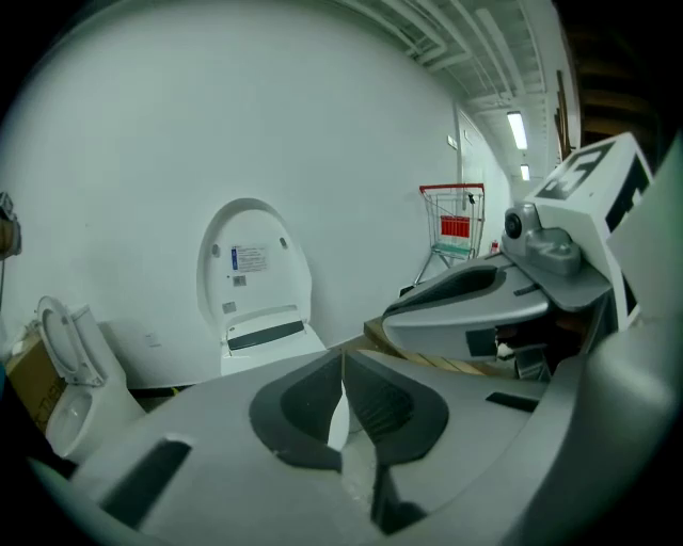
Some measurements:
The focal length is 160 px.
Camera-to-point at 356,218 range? 87.3 cm
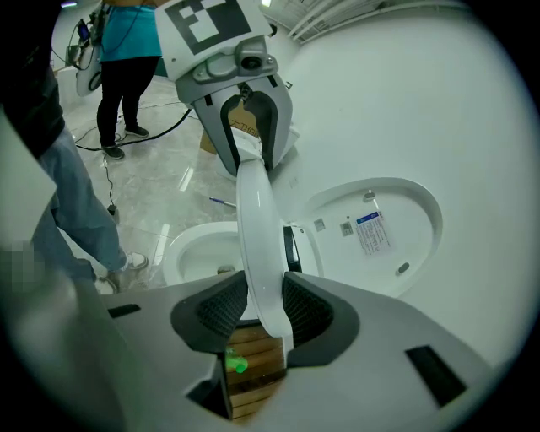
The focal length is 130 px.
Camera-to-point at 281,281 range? 10.9 cm
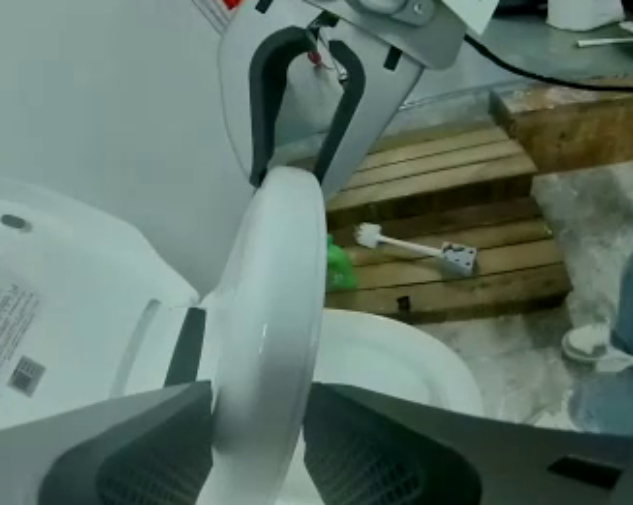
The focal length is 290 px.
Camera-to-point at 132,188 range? 59.5 cm
